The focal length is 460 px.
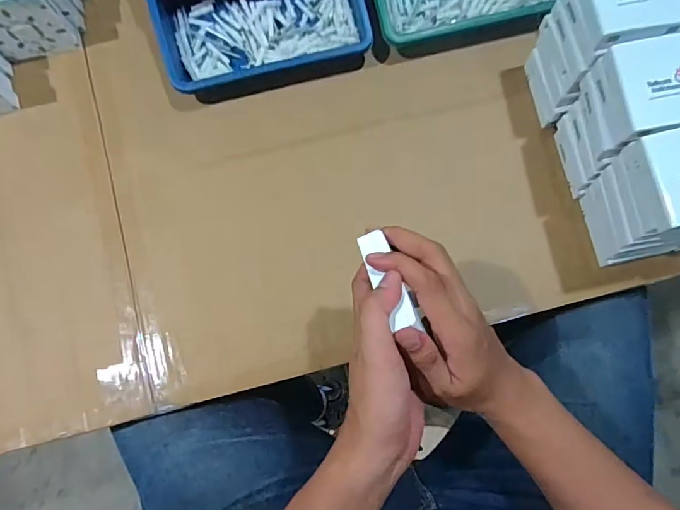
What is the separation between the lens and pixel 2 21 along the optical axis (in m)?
0.549

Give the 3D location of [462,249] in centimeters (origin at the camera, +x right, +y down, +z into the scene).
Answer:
(15.7, -0.5, 57.1)

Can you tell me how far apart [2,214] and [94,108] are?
164 millimetres

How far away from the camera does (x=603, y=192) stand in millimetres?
476

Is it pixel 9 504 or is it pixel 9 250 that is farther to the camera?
pixel 9 504

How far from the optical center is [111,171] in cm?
57.2

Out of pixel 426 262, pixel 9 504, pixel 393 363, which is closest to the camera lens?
pixel 393 363

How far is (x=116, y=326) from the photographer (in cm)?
53.1

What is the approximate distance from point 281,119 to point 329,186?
0.337 ft

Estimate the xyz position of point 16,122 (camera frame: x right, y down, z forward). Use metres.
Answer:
(-0.382, -0.154, 0.591)

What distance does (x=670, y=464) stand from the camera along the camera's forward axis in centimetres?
115.6

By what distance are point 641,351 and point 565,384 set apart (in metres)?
0.116

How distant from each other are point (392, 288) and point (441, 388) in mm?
85

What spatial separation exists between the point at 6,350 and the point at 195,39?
0.420 meters

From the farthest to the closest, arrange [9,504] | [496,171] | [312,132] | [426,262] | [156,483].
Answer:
1. [9,504]
2. [312,132]
3. [496,171]
4. [156,483]
5. [426,262]

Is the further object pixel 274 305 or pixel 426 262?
pixel 274 305

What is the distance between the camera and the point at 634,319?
545 mm

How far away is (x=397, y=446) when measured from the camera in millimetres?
292

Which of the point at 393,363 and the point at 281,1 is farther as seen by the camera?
the point at 281,1

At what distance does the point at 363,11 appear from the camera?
22.11 inches

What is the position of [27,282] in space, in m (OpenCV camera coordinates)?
(-0.362, 0.035, 0.563)

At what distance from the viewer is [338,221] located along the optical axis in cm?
62.5

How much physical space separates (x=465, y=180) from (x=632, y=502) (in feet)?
1.264
